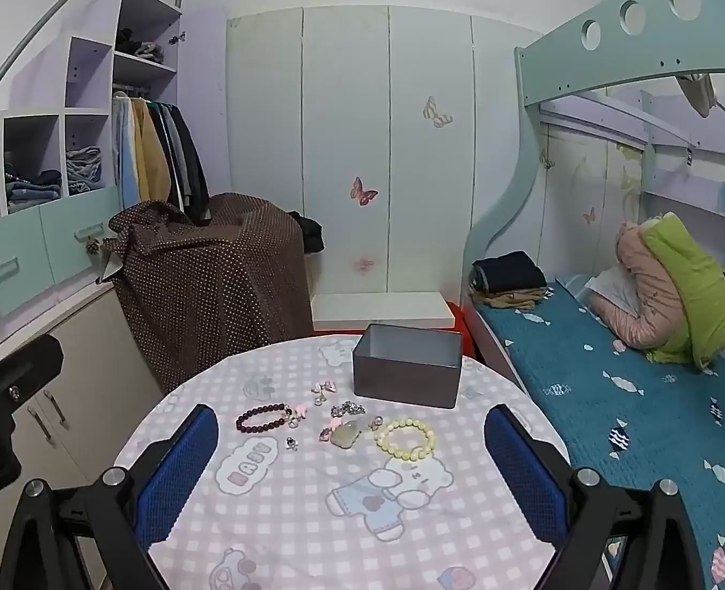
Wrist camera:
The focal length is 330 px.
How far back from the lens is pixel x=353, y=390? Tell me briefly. The picture puts pixel x=353, y=390 at a depth of 0.46 m.
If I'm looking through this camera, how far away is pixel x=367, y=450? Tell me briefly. Pixel x=367, y=450 appears at a camera distance of 0.36 m.
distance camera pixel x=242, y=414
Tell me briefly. By my estimate, pixel x=242, y=414 is 0.40 m from the camera.
